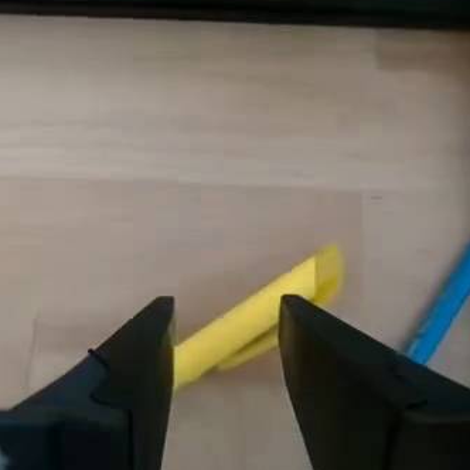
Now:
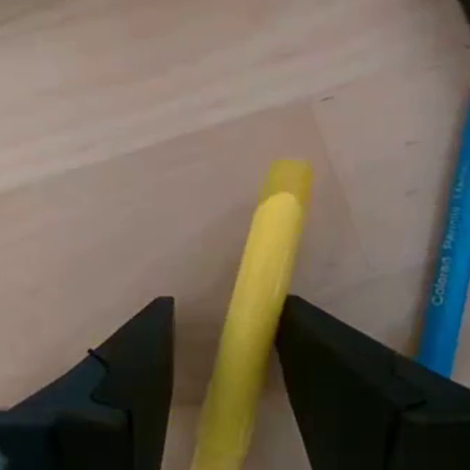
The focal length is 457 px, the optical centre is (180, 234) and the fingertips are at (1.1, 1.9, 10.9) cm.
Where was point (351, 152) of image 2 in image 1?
[378, 242]
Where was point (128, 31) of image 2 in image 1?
[248, 100]
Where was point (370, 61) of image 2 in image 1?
[416, 182]
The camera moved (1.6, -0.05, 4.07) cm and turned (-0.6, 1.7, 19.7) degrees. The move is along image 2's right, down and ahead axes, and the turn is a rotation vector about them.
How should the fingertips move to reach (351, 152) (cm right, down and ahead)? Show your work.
Same point in image 1: (378, 242)
Lens distortion: small
Corrected for the turn = (378, 242) rotated by (0.6, -1.7, -19.7) degrees = (353, 173)
Shift in y = 173 - 152 = 21 px
Pixels from centre = 173 - 234 = -61 px
Depth = (focal length · move down - pixels from centre · move ahead) / shift = (457 · (-0.05) - (-61) · 4.07) / 21 = (-22.85 - (-248.27)) / 21 = 225.42 / 21 = 10.7 cm
Right of the camera = (x - centre x) · depth / focal length = (351 - 180) · 10.7 / 457 = 4.0 cm
Down from the camera = (y - centre y) · depth / focal length = (152 - 234) · 10.7 / 457 = -1.9 cm
From the fingertips = (right, down, depth) - fingertips = (4.0, -1.9, 10.7) - (1.1, 1.9, 10.9) = (2.9, -3.8, -0.2) cm
Between the fingers? no
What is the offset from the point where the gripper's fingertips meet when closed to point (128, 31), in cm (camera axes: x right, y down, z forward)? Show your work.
Same point in image 1: (248, 100)
Lens distortion: small
Corrected for the turn = (248, 100) rotated by (0.6, -1.7, -19.7) degrees = (185, 82)
Shift in x = 185 - 128 = 57 px
Pixels from centre = 185 - 180 = 5 px
Depth = (focal length · move right - pixels from centre · move ahead) / shift = (457 · 1.6 - 5 · 4.07) / 57 = (731.2 - 20.35) / 57 = 710.85 / 57 = 12.5 cm
Right of the camera = (x - centre x) · depth / focal length = (128 - 180) · 12.5 / 457 = -1.4 cm
Down from the camera = (y - centre y) · depth / focal length = (31 - 234) · 12.5 / 457 = -5.6 cm
From the fingertips = (right, down, depth) - fingertips = (-1.4, -5.6, 12.5) - (1.1, 1.9, 10.9) = (-2.5, -7.5, 1.6) cm
Between the fingers? no
